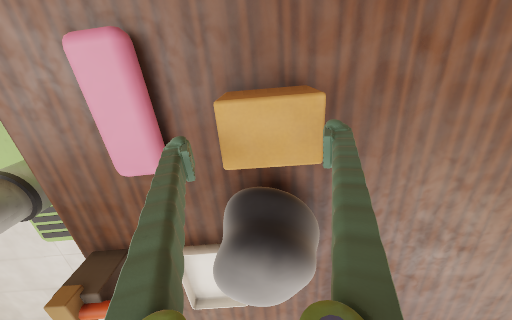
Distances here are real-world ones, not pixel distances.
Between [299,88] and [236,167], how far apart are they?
13.7 centimetres

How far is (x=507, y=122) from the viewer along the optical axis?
34.4cm

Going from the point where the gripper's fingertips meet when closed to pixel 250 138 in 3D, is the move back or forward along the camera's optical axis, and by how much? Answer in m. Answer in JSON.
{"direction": "forward", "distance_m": 0.023}

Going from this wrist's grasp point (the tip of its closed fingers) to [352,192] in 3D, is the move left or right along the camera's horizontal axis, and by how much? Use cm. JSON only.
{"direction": "right", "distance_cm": 4.9}

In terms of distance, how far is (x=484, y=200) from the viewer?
1.332 ft

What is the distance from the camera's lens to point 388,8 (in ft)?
0.93

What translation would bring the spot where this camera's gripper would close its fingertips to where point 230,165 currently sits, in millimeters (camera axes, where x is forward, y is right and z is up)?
(38, -34, -24)

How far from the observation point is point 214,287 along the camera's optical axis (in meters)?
0.51

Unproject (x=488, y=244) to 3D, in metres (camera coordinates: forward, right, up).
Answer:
(0.451, 0.499, -0.181)

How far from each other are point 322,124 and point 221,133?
121 millimetres

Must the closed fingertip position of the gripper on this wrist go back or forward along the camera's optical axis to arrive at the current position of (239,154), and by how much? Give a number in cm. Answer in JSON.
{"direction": "forward", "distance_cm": 3.2}

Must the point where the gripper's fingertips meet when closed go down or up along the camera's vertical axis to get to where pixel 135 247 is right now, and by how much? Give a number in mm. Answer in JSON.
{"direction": "down", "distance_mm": 54}

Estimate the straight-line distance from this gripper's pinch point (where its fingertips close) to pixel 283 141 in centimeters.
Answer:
4.1

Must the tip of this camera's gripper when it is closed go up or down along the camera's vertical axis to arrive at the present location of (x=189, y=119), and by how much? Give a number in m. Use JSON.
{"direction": "up", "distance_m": 0.051}

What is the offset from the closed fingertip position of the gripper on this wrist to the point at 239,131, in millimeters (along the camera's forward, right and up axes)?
(20, -21, 18)

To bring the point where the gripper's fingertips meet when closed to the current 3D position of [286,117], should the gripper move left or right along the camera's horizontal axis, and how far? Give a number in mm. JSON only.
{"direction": "right", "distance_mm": 35}

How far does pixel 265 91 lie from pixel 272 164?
10.1 centimetres

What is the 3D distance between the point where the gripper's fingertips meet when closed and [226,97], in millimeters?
77

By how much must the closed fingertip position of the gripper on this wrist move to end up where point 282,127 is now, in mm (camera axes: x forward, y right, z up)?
(17, 31, 22)

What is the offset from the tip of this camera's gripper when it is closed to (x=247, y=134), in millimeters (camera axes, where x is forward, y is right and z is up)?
(21, -11, 14)
